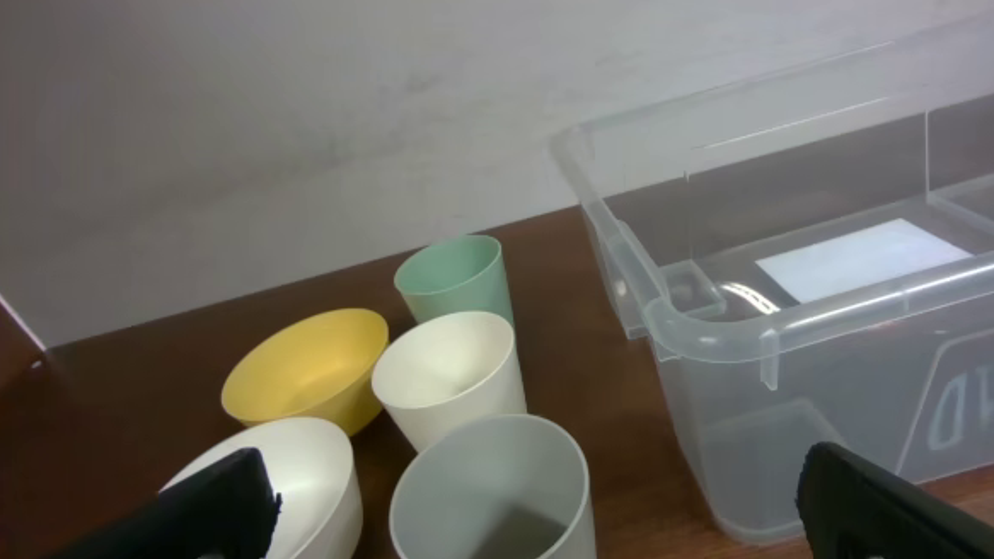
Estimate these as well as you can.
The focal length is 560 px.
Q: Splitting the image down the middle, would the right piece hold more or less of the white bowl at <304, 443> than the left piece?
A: less
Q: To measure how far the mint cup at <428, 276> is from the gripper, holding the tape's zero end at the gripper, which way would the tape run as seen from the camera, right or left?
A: left
